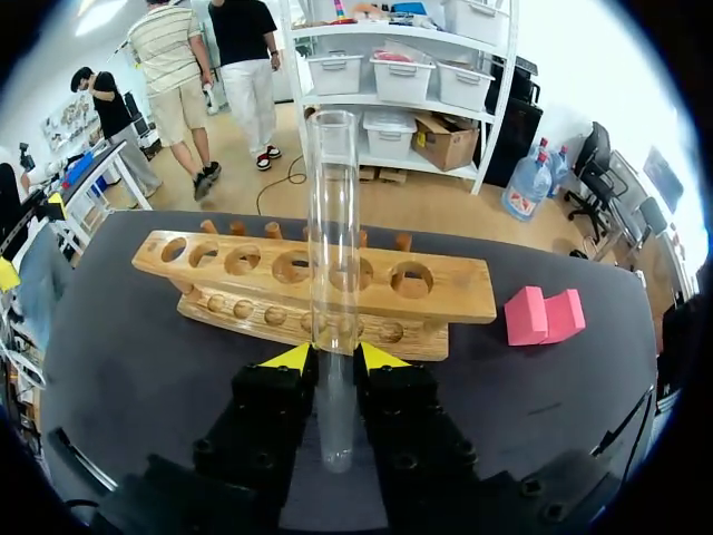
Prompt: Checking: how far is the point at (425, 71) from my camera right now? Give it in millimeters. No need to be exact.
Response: roughly 759 millimeters

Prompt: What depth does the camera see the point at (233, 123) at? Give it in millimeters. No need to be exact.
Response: roughly 2426 millimeters

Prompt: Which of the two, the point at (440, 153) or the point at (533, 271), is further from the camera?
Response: the point at (440, 153)

